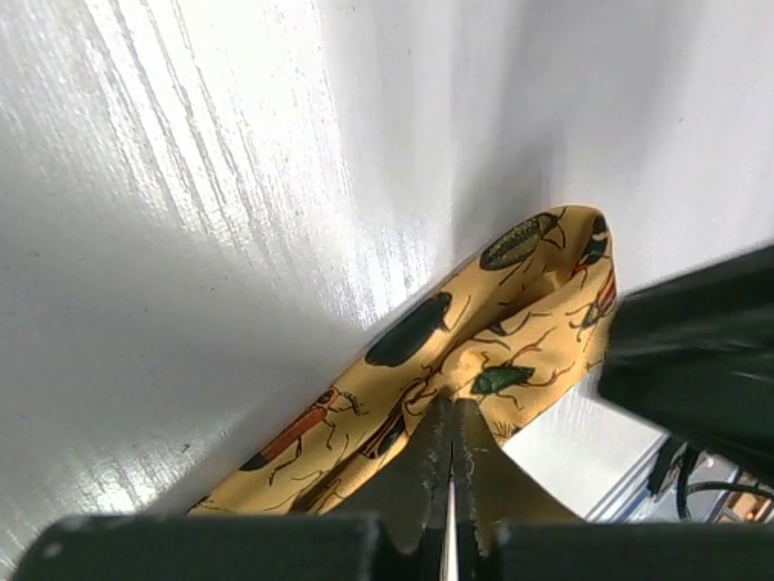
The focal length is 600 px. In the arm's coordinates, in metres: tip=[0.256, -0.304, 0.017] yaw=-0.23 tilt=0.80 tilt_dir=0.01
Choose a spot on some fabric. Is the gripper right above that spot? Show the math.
Fabric: at (511, 329)
Spot straight below the gripper: (428, 382)
Offset right in the picture ≈ 0.013 m
Offset up in the picture ≈ 0.018 m
Picture right, in the arm's axes = (cos(yaw), sin(yaw)) = (cos(-0.23), sin(-0.23)) = (0.974, -0.228)
Picture up, in the arm's axes = (-sin(yaw), cos(yaw)) = (0.228, 0.974)
Move = offset right × picture right + offset up × picture up = 0.013 × (0.974, -0.228) + 0.018 × (0.228, 0.974) = (0.017, 0.015) m
Target = tip + move = (0.256, -0.304) + (0.017, 0.015) = (0.273, -0.289) m
Length of the move = √(0.017² + 0.015²) = 0.023 m
Lined up (within 0.02 m)? 0.023 ≥ 0.02, so no
